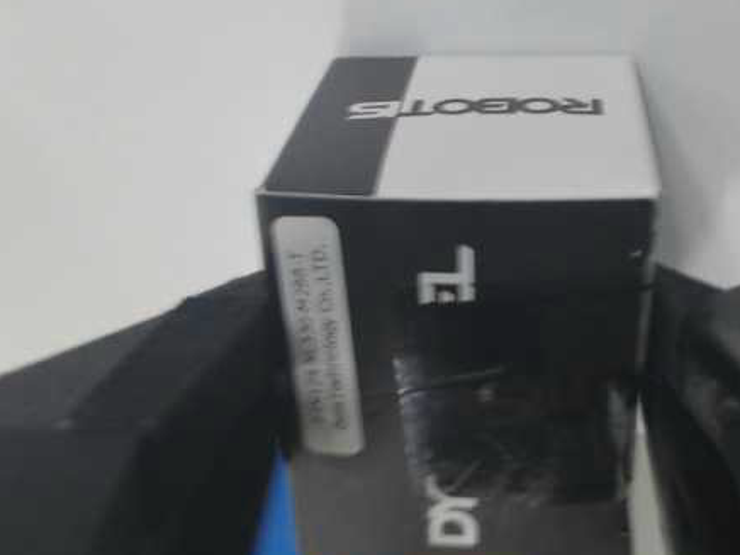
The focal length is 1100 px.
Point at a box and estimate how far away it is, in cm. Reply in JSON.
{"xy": [459, 206], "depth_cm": 12.4}
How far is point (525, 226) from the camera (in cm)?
12.5
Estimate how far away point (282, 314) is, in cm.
13.7
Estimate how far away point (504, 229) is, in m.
0.125
